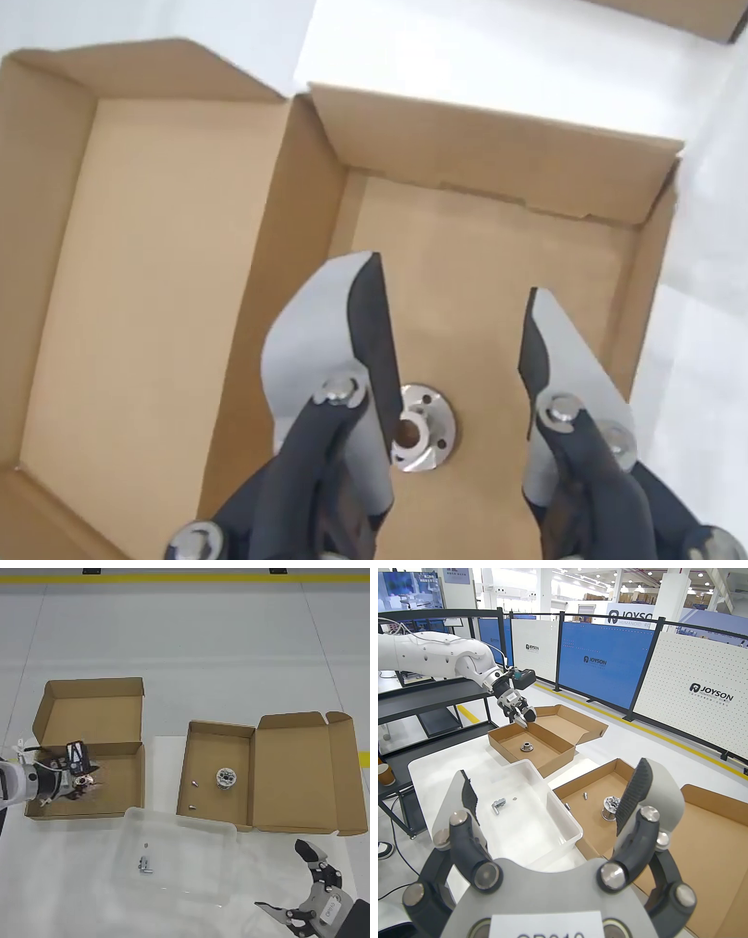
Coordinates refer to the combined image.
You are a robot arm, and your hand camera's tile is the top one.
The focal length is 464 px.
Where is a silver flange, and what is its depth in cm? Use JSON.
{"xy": [424, 439], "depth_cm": 29.2}
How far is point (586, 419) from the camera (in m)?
0.09
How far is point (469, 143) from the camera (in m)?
0.25
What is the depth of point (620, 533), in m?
0.07
